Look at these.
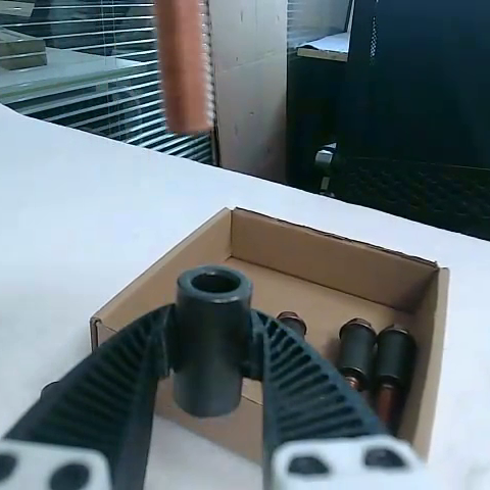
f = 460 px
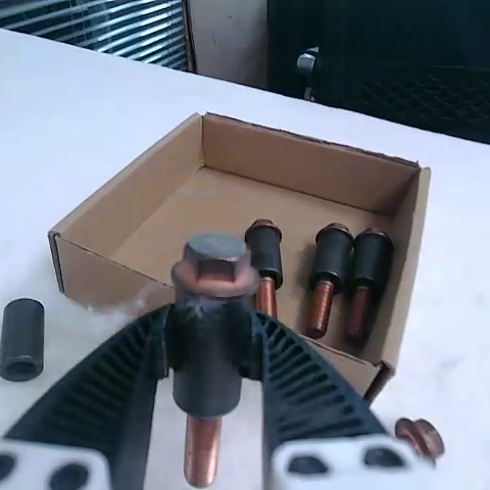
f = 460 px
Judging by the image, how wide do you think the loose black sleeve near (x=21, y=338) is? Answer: Roughly 1.9 cm
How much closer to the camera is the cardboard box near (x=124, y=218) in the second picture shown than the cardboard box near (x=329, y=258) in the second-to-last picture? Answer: 5.7 cm
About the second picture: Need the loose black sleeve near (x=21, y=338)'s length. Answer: Roughly 3.9 cm
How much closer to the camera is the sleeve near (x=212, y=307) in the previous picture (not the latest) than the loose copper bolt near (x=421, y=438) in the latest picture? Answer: 6.1 cm
